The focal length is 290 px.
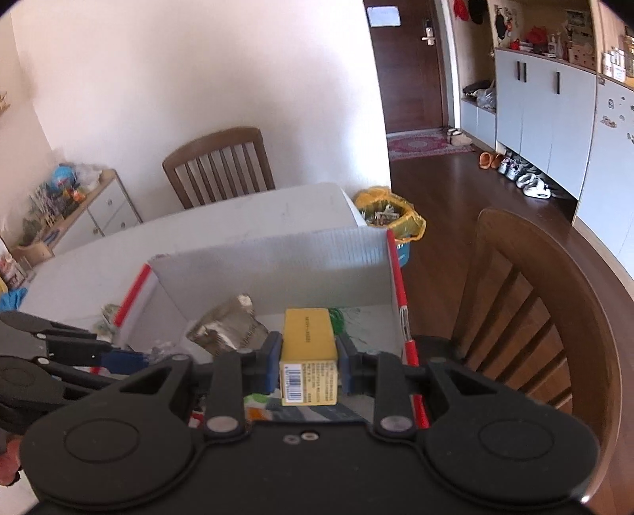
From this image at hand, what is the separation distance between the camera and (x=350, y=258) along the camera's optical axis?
0.286 metres

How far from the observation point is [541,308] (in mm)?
974

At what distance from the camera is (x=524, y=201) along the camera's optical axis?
5.135 ft

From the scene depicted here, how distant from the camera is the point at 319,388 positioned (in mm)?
128

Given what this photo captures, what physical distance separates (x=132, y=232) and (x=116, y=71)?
88.4cm

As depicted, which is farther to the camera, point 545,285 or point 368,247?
point 545,285

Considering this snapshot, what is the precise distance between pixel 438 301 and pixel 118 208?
154.7 centimetres

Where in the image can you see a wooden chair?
(531, 317)

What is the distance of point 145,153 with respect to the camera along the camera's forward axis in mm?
1131

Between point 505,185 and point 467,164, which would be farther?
point 467,164

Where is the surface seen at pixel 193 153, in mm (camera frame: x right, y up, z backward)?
(-487, 486, -1087)

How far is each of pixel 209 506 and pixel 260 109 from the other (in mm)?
1268

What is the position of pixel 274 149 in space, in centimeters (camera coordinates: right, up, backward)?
(-16.0, 52.6, -120.0)

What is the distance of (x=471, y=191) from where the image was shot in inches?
69.79

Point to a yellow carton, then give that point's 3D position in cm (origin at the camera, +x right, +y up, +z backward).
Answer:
(308, 349), at (-0.1, -3.6, -13.3)

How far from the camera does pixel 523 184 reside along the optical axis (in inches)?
63.12

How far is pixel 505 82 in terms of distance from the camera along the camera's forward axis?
1.454 meters

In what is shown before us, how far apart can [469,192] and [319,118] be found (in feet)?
4.056

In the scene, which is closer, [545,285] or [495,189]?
[545,285]
